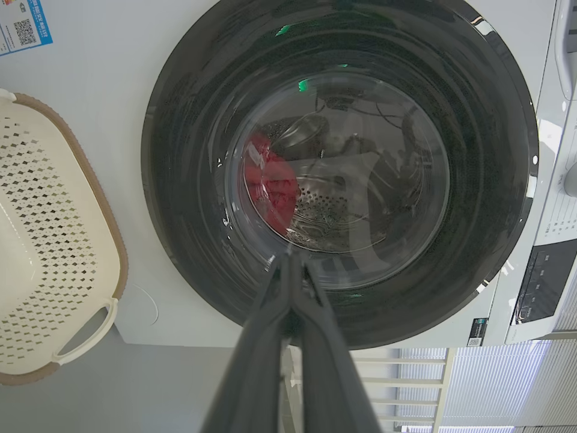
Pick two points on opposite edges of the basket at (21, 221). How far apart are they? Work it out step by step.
Real span ≈ 29.4 cm
Endpoints: (21, 94), (21, 383)
Span in pixels = 383 − 94 = 289 px
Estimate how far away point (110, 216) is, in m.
0.41
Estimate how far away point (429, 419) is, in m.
1.43
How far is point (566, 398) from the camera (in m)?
1.42
